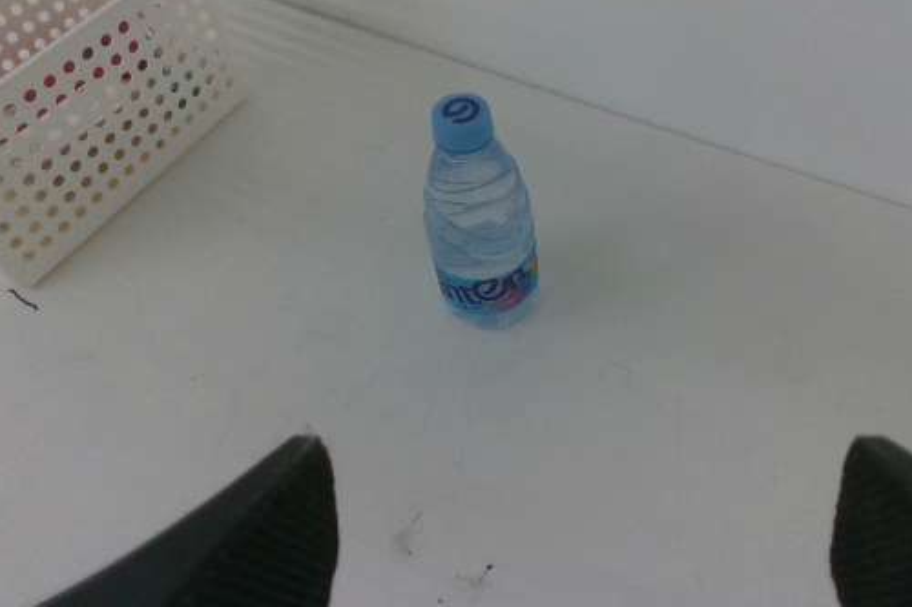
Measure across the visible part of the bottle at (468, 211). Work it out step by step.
Real size ≈ 6.3 cm
Endpoints: (424, 219), (530, 202)
Apparent size = √((530 - 424)² + (219 - 202)²) = 107 px
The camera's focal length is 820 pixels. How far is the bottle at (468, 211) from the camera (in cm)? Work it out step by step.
Distance = focal length · real size / apparent size = 820 · 6.3 / 107 = 48.3 cm
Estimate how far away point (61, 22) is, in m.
0.704
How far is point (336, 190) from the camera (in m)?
0.628
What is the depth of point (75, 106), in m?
0.544
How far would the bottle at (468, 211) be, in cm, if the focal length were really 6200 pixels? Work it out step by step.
Distance = focal length · real size / apparent size = 6200 · 6.3 / 107 = 365.0 cm
